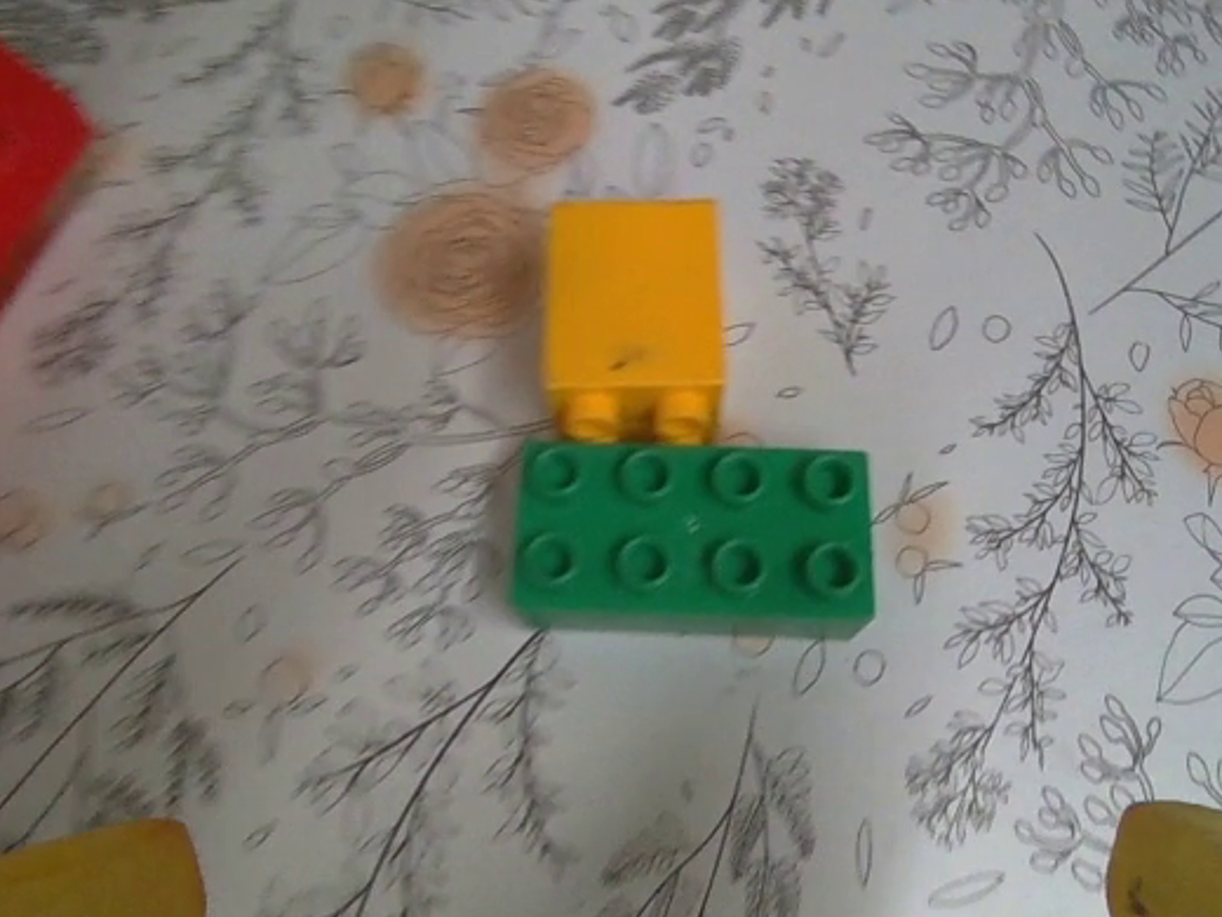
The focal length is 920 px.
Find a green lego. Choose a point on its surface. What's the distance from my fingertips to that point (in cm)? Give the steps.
Where the fingertips would meet: pixel (653, 858), depth ≈ 9.4 cm
Green lego: pixel (656, 534), depth ≈ 16.0 cm
Forward = object depth - fingertip depth = 16.0 - 9.4 = 6.6 cm
Right of the fingertips ≈ 0.2 cm
Down from the fingertips ≈ -3.2 cm
Straight-line distance = √(forward² + right² + down²) = √(6.6² + 0.2² + (-3.2)²) = 7.3 cm
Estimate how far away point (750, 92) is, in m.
0.22
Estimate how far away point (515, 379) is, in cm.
19.3
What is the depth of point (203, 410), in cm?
19.2
